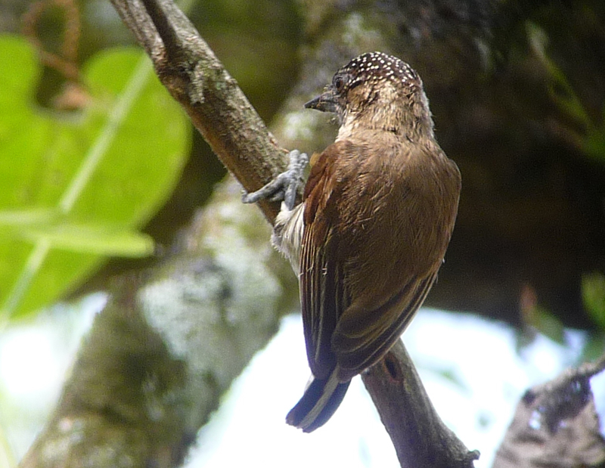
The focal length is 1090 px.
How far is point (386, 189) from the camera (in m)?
0.247
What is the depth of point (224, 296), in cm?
32.3
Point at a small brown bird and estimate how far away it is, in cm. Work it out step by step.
Location: (366, 224)
Edges: (321, 424), (396, 58)
Span in pixels = √((396 - 321)² + (424 - 58)²) = 374 px
Actual span ≈ 8.6 cm
Depth = focal length × actual span / span in pixels = 1090 × 8.6 / 374 = 25.1 cm
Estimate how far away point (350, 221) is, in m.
0.251
